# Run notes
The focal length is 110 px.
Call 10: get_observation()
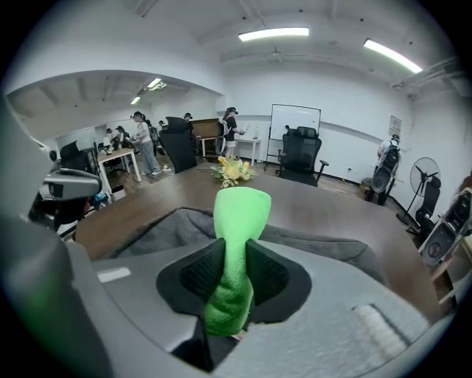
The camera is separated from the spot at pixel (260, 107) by 9.0 feet.
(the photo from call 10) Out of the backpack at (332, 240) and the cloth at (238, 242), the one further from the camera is the backpack.
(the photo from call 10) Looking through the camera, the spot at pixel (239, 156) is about 12.5 feet away.
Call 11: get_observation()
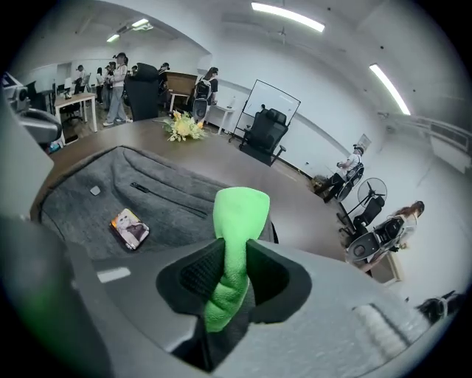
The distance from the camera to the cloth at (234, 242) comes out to 0.3 feet.
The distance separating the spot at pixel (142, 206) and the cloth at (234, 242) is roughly 0.5 feet.
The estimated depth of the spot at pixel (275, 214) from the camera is 1.1 feet.
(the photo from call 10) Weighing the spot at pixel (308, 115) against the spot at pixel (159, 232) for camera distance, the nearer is the spot at pixel (159, 232).
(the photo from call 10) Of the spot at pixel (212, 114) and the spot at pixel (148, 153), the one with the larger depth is the spot at pixel (212, 114).
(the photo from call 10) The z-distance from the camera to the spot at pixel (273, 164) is 10.7 feet.
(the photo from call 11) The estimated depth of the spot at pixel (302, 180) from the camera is 9.8 feet.
